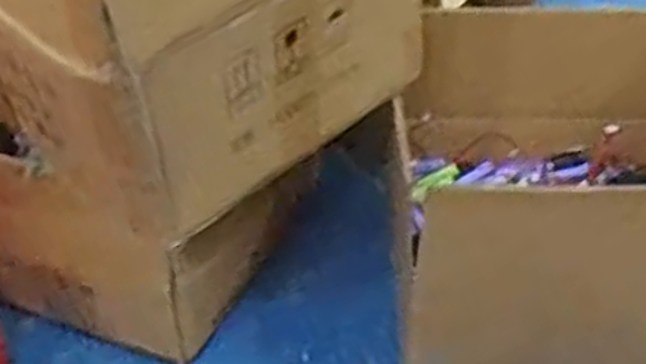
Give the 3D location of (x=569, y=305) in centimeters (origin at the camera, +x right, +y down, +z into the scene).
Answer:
(23.0, 11.5, 91.2)

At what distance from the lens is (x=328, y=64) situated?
2.608 feet

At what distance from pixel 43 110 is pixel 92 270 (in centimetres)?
22.2

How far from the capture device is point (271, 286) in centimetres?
108.0

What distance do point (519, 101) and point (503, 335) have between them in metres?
0.31

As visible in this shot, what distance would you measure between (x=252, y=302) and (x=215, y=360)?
0.297 feet

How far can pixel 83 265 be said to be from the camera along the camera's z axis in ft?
3.07

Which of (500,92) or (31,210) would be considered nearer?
(31,210)

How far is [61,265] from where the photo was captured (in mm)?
945

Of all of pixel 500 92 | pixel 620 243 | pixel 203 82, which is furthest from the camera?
pixel 500 92

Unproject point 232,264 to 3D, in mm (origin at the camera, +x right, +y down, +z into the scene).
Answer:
(-96, 87, 1020)

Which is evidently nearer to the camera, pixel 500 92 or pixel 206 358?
pixel 206 358

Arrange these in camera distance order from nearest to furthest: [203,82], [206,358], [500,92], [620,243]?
1. [203,82]
2. [620,243]
3. [206,358]
4. [500,92]

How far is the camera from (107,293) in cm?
94.3

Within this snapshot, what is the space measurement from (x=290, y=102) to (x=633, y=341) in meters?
0.42

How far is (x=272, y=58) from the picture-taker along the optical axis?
0.76 m

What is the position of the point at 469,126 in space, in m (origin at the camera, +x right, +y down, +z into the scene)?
(0.168, -0.063, 1.124)

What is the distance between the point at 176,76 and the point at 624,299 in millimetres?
477

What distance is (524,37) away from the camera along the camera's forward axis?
1.09 m

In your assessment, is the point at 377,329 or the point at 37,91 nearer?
the point at 37,91

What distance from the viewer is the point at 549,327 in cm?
92.8

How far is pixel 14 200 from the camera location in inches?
35.50

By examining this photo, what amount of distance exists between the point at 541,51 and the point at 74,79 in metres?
0.59
